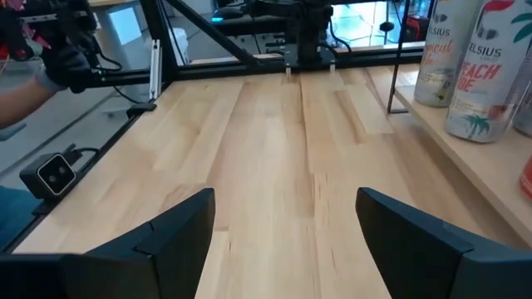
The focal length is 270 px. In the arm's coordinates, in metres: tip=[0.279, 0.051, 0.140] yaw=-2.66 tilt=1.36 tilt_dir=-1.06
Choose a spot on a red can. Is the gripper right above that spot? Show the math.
Red can: at (525, 179)
Going straight down, the gripper lands: below the image
Error right in the image ≈ 0.206 m
Error up in the image ≈ 0.100 m
Image right, in the arm's axes = (cos(yaw), sin(yaw)) = (cos(-2.66), sin(-2.66)) = (-0.886, -0.463)
Image up, in the arm's axes = (-sin(yaw), cos(yaw)) = (0.463, -0.886)
Move = error right · image right + error up · image up = 0.206 · (-0.886, -0.463) + 0.100 · (0.463, -0.886) = (-0.136, -0.184) m
Target = tip + move = (0.279, 0.051) + (-0.136, -0.184) = (0.143, -0.133) m
Length of the move = √((-0.136)² + (-0.184)²) = 0.229 m
Lined up (within 0.02 m)? 0.229 ≥ 0.02, so no
